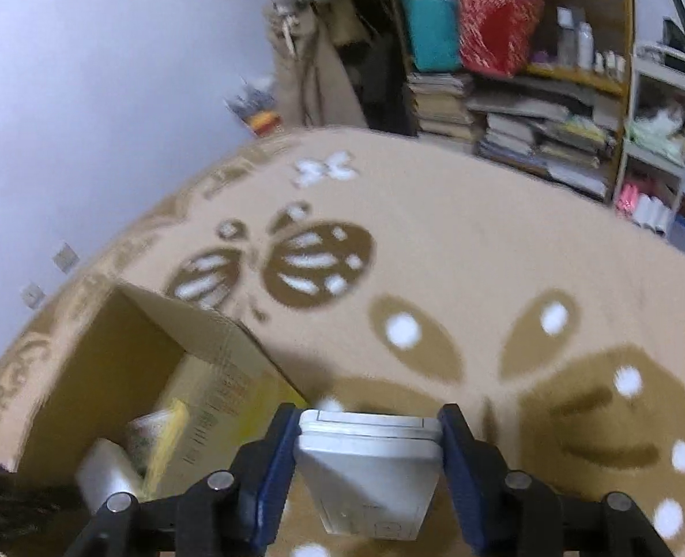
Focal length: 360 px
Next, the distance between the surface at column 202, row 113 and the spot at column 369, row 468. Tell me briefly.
Around 140.0 cm.

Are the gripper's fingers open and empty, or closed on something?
The gripper is closed on a white object.

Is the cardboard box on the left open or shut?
Open

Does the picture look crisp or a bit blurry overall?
A bit blurry

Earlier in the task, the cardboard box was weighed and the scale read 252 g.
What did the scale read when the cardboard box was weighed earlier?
The scale read 252 g.

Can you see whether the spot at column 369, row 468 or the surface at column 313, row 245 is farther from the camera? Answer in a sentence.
The surface at column 313, row 245 is the farther one.

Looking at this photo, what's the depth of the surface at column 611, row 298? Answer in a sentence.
I'd estimate 23.4 cm.

